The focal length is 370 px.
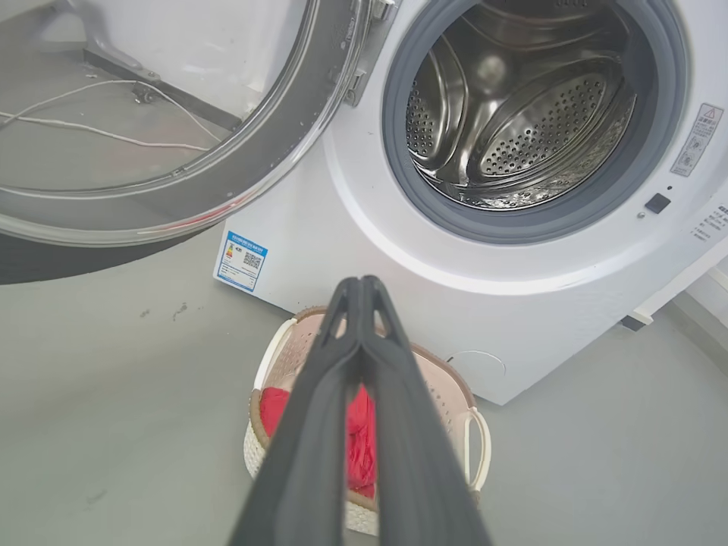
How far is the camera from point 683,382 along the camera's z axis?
3.802 feet

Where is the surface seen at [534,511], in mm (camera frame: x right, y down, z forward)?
(293, 413, 631)

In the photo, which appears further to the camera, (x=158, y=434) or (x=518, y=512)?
(x=518, y=512)

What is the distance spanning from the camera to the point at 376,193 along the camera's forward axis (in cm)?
52.6

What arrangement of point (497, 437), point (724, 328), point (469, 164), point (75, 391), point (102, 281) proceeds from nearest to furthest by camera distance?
point (75, 391), point (102, 281), point (497, 437), point (469, 164), point (724, 328)

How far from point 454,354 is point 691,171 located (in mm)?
434

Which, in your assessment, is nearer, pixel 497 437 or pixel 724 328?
pixel 497 437

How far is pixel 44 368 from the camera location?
494 millimetres

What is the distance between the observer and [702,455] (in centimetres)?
92.2

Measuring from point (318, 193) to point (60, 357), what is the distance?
1.374ft

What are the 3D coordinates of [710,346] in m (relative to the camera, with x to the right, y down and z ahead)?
(1.393, 0.297, 1.412)

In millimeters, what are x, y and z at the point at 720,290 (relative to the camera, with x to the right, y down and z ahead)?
(1535, 79, 1501)

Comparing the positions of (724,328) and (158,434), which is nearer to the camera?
(158,434)

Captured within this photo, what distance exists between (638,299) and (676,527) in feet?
1.919

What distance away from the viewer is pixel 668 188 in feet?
1.447

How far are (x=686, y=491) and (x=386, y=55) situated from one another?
1115mm

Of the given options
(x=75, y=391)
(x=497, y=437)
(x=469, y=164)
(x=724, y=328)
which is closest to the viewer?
(x=75, y=391)

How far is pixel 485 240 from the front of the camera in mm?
537

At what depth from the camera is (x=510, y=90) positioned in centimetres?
75.4

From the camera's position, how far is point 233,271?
65.1 cm

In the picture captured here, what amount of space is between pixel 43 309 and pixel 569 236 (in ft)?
2.513

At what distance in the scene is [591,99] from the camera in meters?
0.732

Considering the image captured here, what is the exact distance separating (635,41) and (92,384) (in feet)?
2.558
